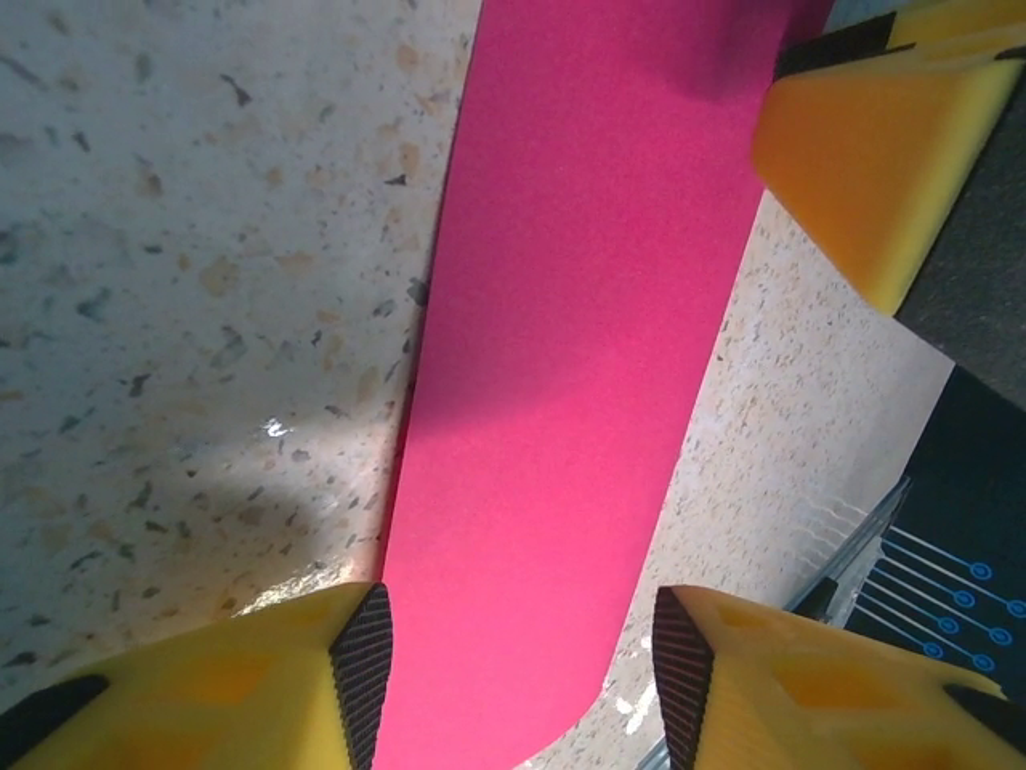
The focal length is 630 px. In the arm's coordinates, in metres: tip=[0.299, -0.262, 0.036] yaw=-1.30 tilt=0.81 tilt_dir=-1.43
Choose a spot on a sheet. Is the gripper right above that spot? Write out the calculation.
Sheet: pixel (577, 321)
Where the gripper would land: (415, 526)
Offset right in the picture ~ 0.040 m
Offset up in the picture ~ 0.025 m
Picture right, in the arm's axes = (cos(yaw), sin(yaw)) = (cos(-1.30), sin(-1.30)) = (0.267, -0.964)
Picture up, in the arm's axes = (-sin(yaw), cos(yaw)) = (0.964, 0.267)
Move = offset right * picture right + offset up * picture up = 0.040 * (0.267, -0.964) + 0.025 * (0.964, 0.267) = (0.035, -0.032) m
Target = tip + move = (0.299, -0.262) + (0.035, -0.032) = (0.334, -0.294) m
Distance to move = sqrt(0.035**2 + (-0.032)**2) = 0.047 m
Lined up (within 0.02 m)? 0.047 >= 0.02, so no
